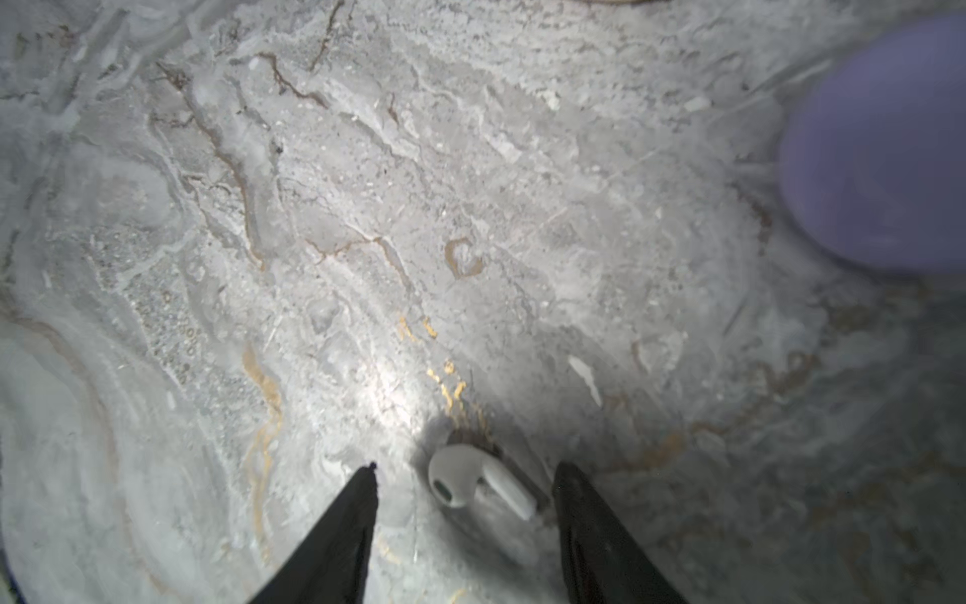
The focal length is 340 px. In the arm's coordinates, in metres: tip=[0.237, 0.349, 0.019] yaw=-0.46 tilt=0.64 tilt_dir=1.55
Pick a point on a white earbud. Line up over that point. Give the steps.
White earbud: pixel (459, 479)
Spot straight below the gripper: (462, 486)
Error right in the picture ≈ 0.000 m
Error up in the picture ≈ 0.002 m
Picture right, in the arm's axes = (cos(yaw), sin(yaw)) = (cos(-0.46), sin(-0.46)) = (0.896, -0.444)
Picture up, in the arm's axes = (-sin(yaw), cos(yaw)) = (0.444, 0.896)
Move = error right · picture right + error up · picture up = 0.000 · (0.896, -0.444) + 0.002 · (0.444, 0.896) = (0.001, 0.002) m
Target = tip + move = (0.237, 0.349) + (0.001, 0.002) = (0.238, 0.351) m
Length of the move = √(0.001² + 0.002²) = 0.002 m
Lined up already (within 0.02 m)? 0.002 < 0.02, so yes
